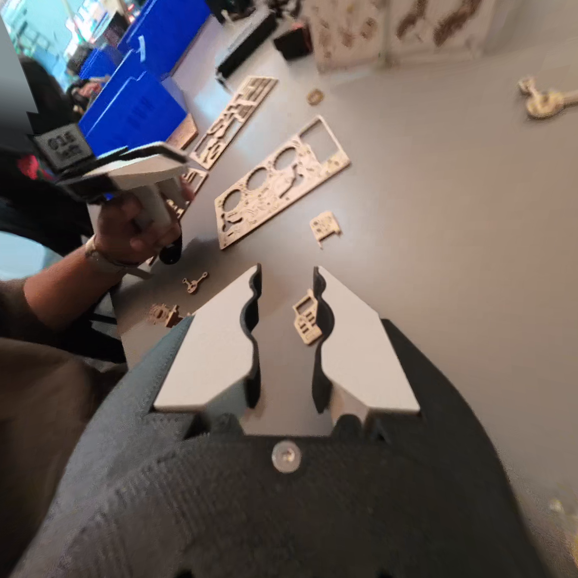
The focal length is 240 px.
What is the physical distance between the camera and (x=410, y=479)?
4.7cm

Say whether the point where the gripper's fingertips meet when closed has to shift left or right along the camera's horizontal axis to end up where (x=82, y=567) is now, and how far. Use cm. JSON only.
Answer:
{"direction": "left", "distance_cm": 3.2}

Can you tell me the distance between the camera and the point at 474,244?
15.1 centimetres

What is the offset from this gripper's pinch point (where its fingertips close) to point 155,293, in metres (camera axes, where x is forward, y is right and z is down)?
(0.179, -0.183, 0.021)

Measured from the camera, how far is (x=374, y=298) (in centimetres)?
17.3

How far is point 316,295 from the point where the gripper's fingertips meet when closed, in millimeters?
32

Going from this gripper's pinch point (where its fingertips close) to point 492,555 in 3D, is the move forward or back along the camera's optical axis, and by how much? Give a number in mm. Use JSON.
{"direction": "back", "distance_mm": 114}

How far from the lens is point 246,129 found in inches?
13.88

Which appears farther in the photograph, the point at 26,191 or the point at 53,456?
the point at 26,191

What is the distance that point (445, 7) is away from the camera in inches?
7.39

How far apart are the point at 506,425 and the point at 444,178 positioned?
0.516 ft

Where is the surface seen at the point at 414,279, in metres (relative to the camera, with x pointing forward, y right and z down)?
(0.163, 0.084, -0.006)

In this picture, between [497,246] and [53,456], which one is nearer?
[497,246]

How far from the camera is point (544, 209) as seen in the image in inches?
5.45

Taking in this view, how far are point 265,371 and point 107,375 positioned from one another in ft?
0.88

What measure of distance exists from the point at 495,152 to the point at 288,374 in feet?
0.69

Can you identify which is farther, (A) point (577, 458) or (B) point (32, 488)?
(B) point (32, 488)

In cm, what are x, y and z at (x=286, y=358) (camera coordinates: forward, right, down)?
(19.3, -0.2, 5.6)

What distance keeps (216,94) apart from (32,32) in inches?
221.81

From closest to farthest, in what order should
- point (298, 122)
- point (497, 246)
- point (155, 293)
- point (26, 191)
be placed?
1. point (497, 246)
2. point (298, 122)
3. point (155, 293)
4. point (26, 191)

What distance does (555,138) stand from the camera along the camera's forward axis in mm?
147

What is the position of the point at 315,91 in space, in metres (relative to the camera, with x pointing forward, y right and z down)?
(0.290, 0.032, -0.237)

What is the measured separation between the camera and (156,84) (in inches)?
17.05

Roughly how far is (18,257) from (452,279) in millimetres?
5064

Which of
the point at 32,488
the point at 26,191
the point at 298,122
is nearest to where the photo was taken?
the point at 32,488

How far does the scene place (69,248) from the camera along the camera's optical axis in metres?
1.09

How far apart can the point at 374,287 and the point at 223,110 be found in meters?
0.42
